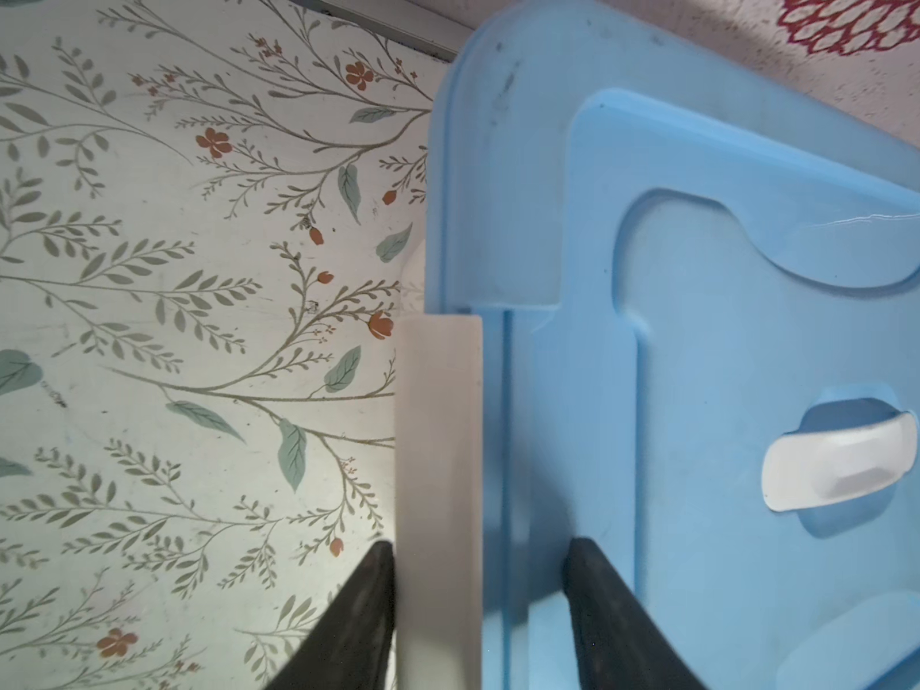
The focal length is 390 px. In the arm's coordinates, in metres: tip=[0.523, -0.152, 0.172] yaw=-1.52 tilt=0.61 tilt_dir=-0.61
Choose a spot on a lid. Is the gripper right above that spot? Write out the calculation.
Lid: pixel (729, 274)
Where the gripper would land: (484, 565)
Error right in the image: about 0.083 m
Error up in the image: about 0.071 m
Image right, in the arm's axes = (cos(yaw), sin(yaw)) = (cos(-1.52), sin(-1.52)) = (0.051, -0.999)
Image up, in the arm's axes = (-sin(yaw), cos(yaw)) = (0.999, 0.051)
Move = error right * image right + error up * image up = 0.083 * (0.051, -0.999) + 0.071 * (0.999, 0.051) = (0.075, -0.079) m
Target = tip + move = (0.523, -0.152) + (0.075, -0.079) = (0.598, -0.231) m
Distance to move = sqrt(0.075^2 + (-0.079)^2) = 0.109 m
Lined up (within 0.02 m)? 0.109 >= 0.02, so no
